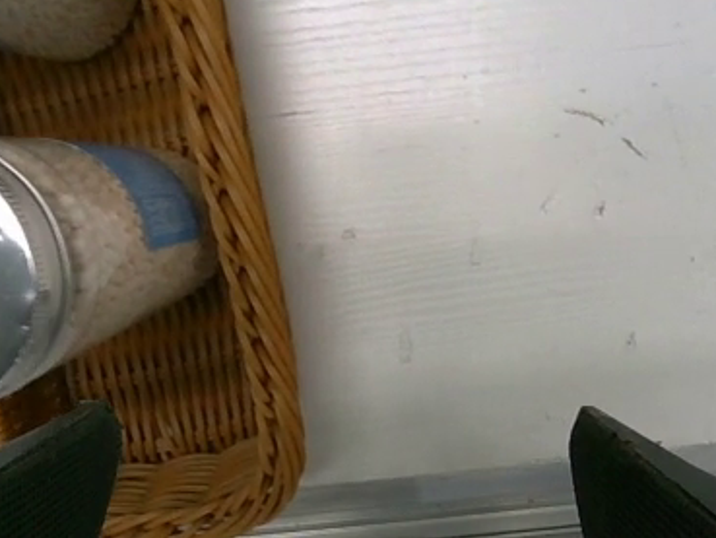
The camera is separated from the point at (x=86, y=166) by 0.191 meters.
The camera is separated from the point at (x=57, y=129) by 0.302 meters.
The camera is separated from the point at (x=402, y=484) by 0.323 meters.
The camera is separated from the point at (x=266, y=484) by 0.262 meters.
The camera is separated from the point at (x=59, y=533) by 0.120 meters.
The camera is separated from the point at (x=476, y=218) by 0.303 meters.
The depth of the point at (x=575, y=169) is 0.298 meters.
